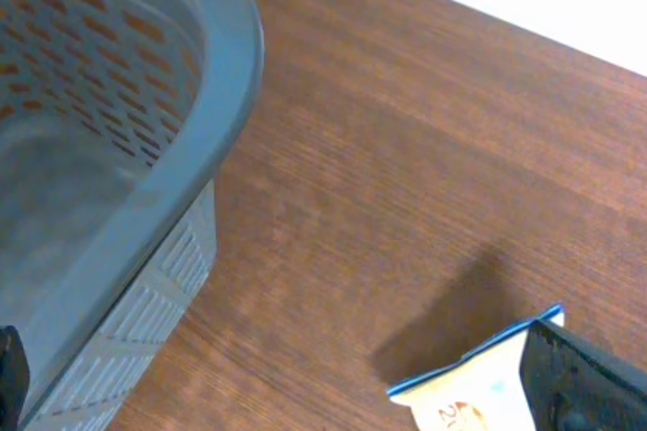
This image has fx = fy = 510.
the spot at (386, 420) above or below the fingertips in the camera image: below
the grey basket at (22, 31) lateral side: left
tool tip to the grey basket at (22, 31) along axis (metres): 0.273
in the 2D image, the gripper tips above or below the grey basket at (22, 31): below
